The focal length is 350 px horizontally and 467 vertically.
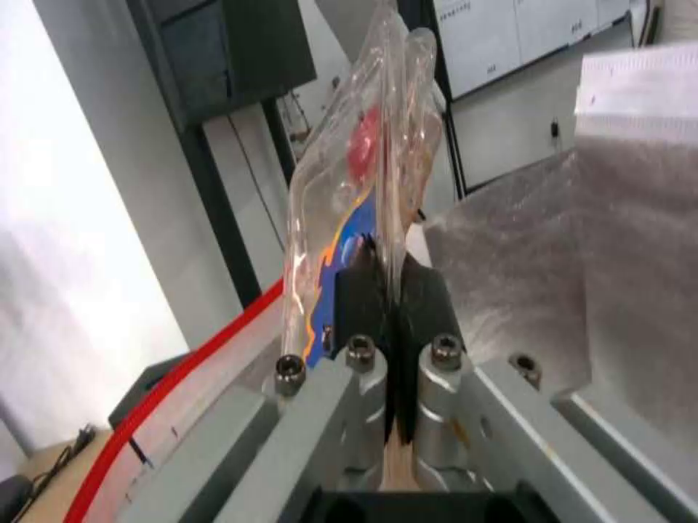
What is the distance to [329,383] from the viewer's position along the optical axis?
0.079 metres

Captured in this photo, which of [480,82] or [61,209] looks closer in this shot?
[61,209]

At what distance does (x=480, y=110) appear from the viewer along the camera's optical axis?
290.6cm

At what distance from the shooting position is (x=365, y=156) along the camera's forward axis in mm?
146

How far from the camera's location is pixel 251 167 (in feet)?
3.927

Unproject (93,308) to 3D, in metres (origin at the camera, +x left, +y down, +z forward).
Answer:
(0.541, 0.072, 0.736)

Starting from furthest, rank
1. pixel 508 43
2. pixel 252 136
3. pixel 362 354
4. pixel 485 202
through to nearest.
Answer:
1. pixel 508 43
2. pixel 252 136
3. pixel 485 202
4. pixel 362 354

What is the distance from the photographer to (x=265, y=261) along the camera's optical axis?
3.968 ft

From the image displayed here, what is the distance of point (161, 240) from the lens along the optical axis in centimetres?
73.9

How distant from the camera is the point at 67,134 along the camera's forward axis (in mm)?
631

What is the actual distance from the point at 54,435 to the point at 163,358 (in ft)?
1.259

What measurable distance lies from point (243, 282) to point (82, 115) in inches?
14.95

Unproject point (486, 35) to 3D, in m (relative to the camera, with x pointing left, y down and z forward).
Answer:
(-0.970, -1.227, 2.540)

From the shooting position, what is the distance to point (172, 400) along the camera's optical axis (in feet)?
0.725

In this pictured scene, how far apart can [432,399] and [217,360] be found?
18.4 centimetres

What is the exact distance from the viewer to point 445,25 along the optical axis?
254.3 centimetres

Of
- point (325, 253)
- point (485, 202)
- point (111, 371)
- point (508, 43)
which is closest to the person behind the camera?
point (325, 253)

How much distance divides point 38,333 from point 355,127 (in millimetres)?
944

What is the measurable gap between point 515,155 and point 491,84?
22.56 inches

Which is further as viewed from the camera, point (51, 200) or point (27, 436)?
point (27, 436)

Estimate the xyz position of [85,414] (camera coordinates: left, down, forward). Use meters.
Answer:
(0.628, 0.269, 0.829)

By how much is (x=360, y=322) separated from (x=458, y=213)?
141 millimetres

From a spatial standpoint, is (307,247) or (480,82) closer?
(307,247)
